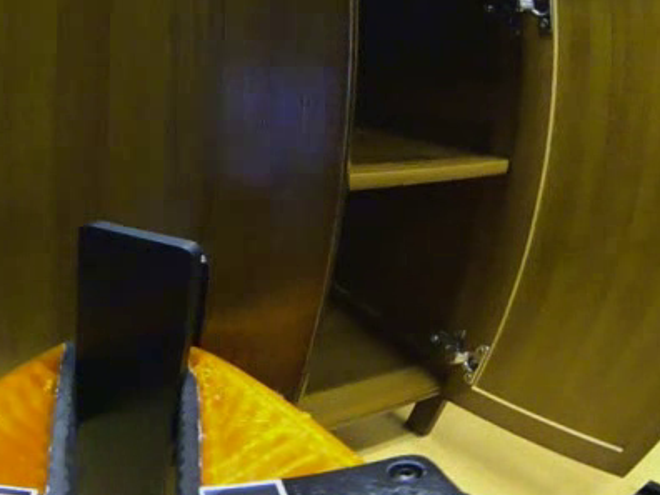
Of the dark flat handle at (137, 307) and the shelf at (420, 160), the camera is farther from the shelf.
Seen from the camera, pixel (537, 167) lies at a depth of 44.0 cm.
Of pixel (577, 154) and pixel (409, 87), nearest the camera position is pixel (577, 154).
Pixel (544, 220) is at a depth of 45.0 cm.
The photo places pixel (362, 325) at a depth of 69.9 cm.
The distance from the camera to pixel (479, 44) is 46.4 cm.
